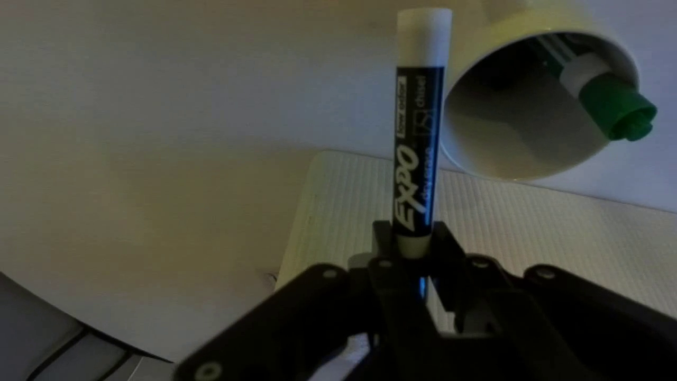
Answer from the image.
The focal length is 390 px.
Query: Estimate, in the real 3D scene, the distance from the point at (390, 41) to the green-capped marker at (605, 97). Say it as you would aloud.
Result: Fourteen centimetres
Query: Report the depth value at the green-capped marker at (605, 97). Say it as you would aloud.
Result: Fifteen centimetres
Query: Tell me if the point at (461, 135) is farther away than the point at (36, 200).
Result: No
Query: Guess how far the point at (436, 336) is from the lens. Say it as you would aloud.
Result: Nine centimetres
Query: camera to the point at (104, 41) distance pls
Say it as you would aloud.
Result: Twenty-eight centimetres
